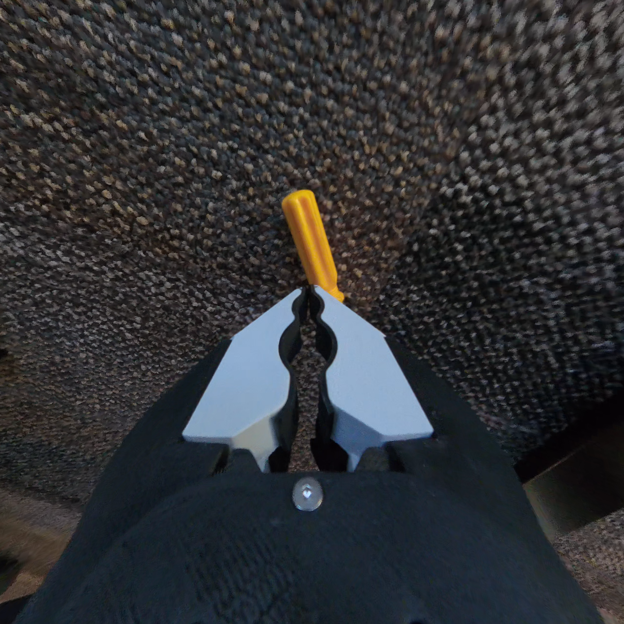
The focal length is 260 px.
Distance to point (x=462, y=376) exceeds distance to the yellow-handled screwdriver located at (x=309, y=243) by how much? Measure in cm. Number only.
4.7

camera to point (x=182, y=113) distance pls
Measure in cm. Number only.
13.2

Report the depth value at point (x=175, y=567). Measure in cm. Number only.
4.1

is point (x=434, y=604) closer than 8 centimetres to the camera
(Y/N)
Y

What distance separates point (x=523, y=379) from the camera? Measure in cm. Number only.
18.4

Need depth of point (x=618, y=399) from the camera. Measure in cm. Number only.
17.8

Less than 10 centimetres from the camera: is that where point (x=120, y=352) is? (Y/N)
N

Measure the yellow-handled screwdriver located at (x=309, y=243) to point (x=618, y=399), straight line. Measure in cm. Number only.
23.5

